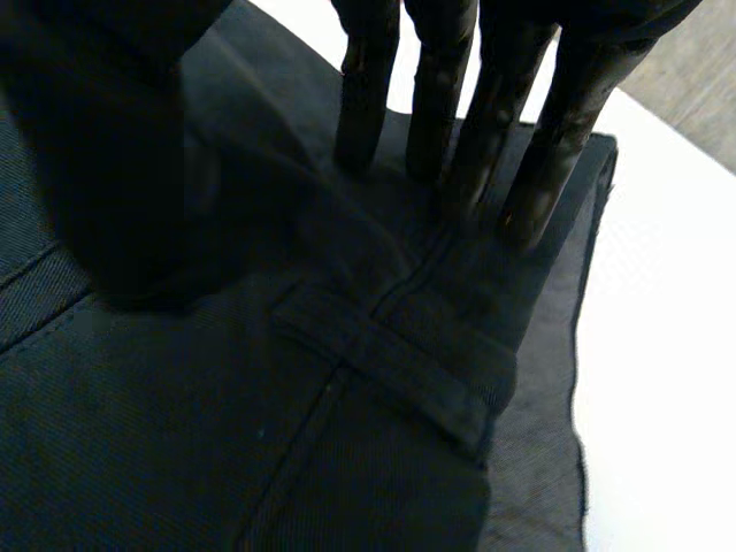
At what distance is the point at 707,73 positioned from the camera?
0.47 m

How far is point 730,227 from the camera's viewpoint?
0.34 meters

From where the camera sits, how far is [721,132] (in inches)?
18.42

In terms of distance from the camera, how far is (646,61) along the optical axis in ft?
1.68
